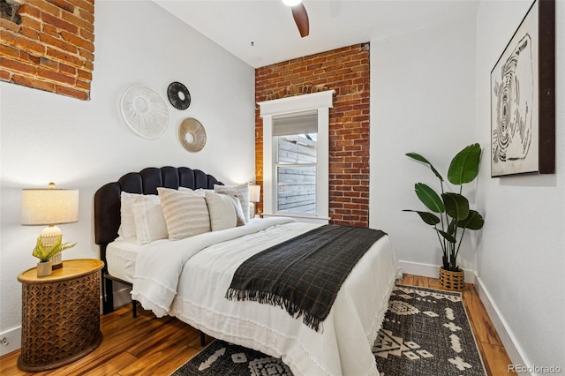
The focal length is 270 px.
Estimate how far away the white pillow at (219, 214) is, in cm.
247.7
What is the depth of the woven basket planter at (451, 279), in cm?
279.3
